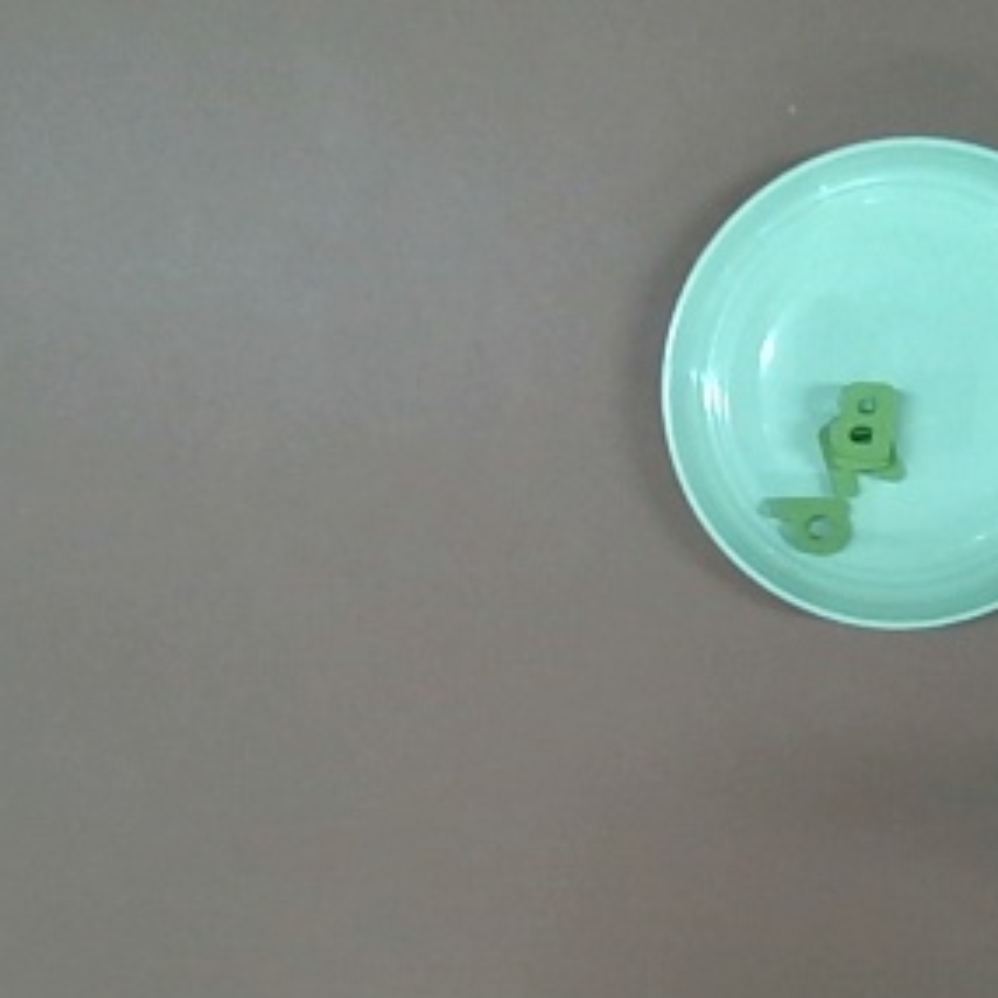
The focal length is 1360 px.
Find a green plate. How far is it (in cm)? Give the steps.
Location: (940, 271)
Opposite edges: (906, 141), (906, 628)
Apparent size = 628 − 141 = 487 px
Physical size ≈ 20.0 cm
Distance from the camera = focal length × physical size / apparent size = 1360 × 20.0 / 487 = 55.9 cm
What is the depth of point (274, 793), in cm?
63.1
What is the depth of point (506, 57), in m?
0.569
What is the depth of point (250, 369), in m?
0.598
